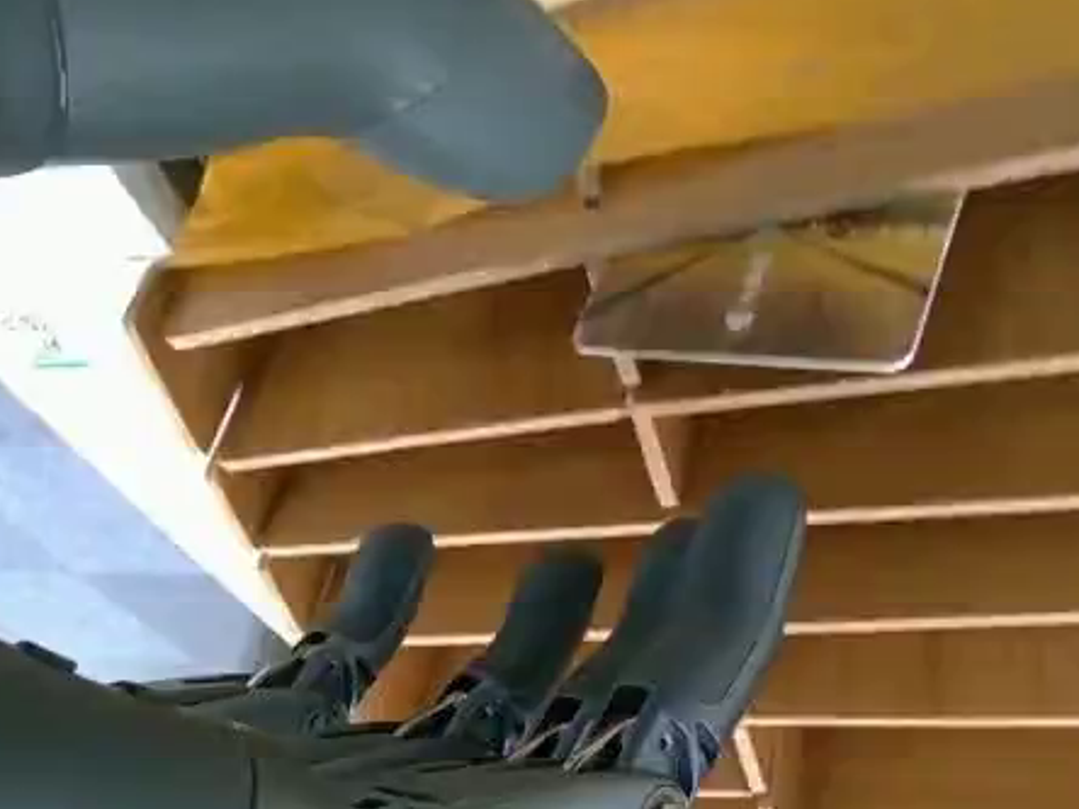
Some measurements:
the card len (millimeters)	57
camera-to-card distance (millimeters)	165
